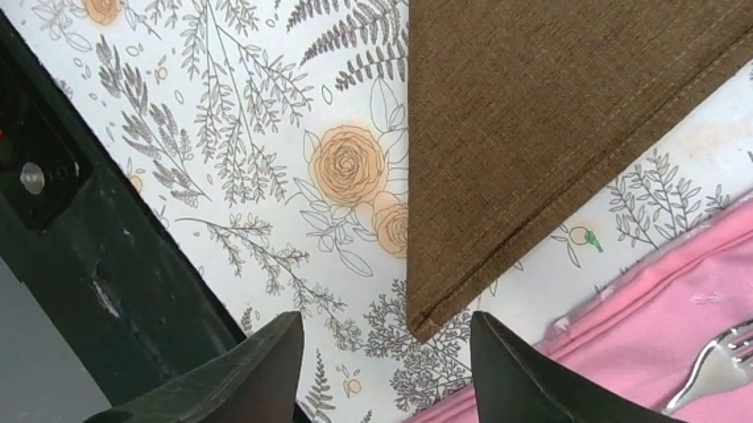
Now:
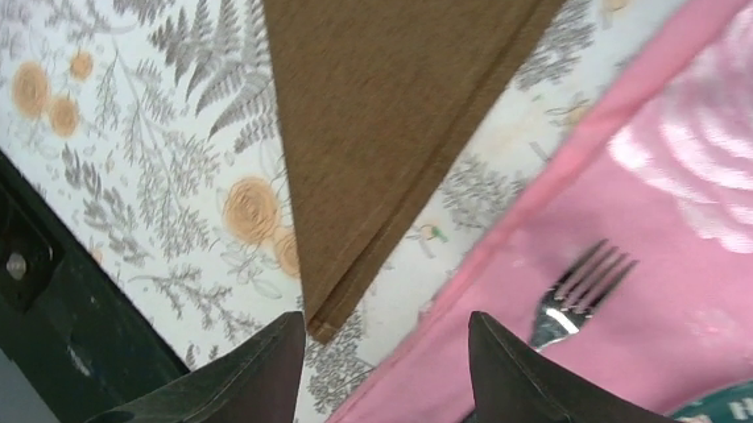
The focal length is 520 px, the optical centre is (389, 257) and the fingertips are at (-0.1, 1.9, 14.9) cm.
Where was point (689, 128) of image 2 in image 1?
out of view
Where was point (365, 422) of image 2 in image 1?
out of view
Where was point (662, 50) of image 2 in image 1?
out of view
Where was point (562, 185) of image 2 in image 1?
out of view
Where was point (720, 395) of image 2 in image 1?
out of view
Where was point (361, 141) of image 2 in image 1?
[517, 108]
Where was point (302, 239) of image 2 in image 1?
[420, 218]
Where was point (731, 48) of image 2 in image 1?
out of view
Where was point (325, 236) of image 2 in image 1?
[450, 220]
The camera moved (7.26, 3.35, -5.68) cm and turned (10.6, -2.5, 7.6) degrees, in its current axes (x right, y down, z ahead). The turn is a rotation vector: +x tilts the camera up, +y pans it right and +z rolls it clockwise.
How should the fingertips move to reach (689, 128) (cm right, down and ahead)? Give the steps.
In image 1: out of view, so can't triangulate
Estimated depth ≈ 21.4 cm
Right of the camera ≈ 12.5 cm
Down from the camera ≈ -5.4 cm
From the fingertips = (right, down, depth) - fingertips = (12.5, -5.4, 21.4) - (-0.1, 1.9, 14.9) = (12.6, -7.3, 6.5) cm
Is that point where the fingertips would close? no
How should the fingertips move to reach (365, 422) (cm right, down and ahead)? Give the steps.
In image 1: out of view, so can't triangulate
Estimated depth ≈ 27.7 cm
Right of the camera = (x - centre x) · depth / focal length = (365 - 389) · 27.7 / 520 = -1.3 cm
Down from the camera = (y - centre y) · depth / focal length = (422 - 257) · 27.7 / 520 = 8.8 cm
From the fingertips = (right, down, depth) - fingertips = (-1.3, 8.8, 27.7) - (-0.1, 1.9, 14.9) = (-1.2, 6.9, 12.8) cm
Is that point where the fingertips would close? no
